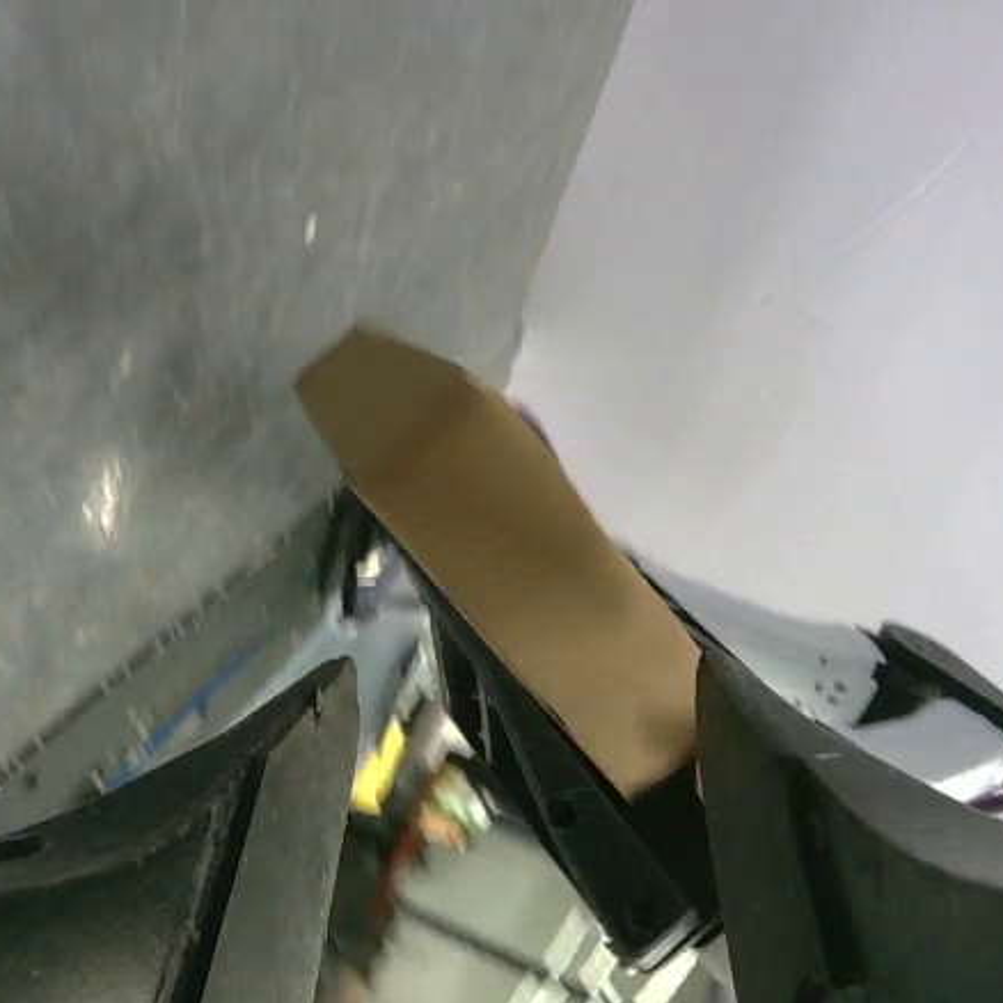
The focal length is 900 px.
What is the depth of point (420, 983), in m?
3.434
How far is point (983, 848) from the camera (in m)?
0.068
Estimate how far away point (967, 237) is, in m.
0.701
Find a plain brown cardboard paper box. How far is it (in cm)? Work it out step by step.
Position in the image: (443, 459)
Endpoints: (453, 602), (578, 495)
Span in the image = sqrt((578 - 453)^2 + (602 - 495)^2) = 165 px
Actual span ≈ 3.5 cm
Distance from the camera = focal length * actual span / span in the image = 900 * 3.5 / 165 = 19.1 cm
